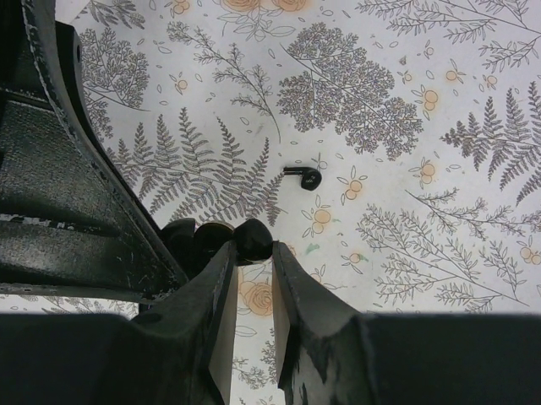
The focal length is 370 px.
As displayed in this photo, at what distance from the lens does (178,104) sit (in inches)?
11.63

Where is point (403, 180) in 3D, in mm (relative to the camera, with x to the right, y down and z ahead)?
(108, -18, 302)

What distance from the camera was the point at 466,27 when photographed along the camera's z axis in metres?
0.306

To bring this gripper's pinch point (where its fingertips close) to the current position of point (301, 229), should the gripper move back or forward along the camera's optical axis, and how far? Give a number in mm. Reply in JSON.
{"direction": "forward", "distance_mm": 149}

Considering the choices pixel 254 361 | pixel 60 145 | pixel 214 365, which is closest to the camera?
pixel 214 365

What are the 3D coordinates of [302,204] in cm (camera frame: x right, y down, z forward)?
(2.5, 0.2, 29.8)

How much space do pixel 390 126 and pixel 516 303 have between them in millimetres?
178

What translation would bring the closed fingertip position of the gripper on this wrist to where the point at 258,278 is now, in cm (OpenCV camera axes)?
(-0.3, 4.2, 14.7)

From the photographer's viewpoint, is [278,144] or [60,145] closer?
[60,145]

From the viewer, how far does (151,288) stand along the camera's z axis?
0.448 feet

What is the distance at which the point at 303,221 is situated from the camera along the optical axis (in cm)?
29.8

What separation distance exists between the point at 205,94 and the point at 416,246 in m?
0.212

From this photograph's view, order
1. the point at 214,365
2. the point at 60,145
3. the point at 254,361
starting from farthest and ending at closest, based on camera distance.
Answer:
1. the point at 254,361
2. the point at 60,145
3. the point at 214,365

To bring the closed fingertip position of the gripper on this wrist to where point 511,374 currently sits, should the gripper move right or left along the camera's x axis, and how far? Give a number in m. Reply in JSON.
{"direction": "right", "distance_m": 0.027}

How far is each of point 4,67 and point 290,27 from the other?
9.36 inches

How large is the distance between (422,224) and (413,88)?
0.112 m

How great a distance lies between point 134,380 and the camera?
35mm

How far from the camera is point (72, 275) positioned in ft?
0.415

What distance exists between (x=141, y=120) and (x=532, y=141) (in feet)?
1.054

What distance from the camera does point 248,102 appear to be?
0.977 feet

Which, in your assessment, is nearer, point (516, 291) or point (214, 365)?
point (214, 365)

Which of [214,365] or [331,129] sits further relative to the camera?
[331,129]

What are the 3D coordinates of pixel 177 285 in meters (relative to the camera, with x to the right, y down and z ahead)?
(-0.036, 0.032, 0.140)

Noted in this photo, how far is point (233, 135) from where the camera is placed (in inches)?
11.69

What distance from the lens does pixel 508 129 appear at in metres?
0.306

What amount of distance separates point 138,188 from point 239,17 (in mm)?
163

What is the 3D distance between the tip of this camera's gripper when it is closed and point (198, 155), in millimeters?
166
